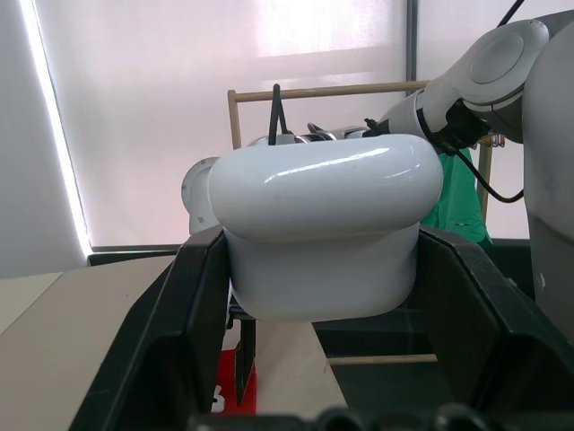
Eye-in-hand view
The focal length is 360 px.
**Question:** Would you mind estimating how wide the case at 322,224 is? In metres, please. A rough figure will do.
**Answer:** about 0.05 m

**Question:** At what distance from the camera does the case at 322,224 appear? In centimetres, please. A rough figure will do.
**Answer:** about 8 cm

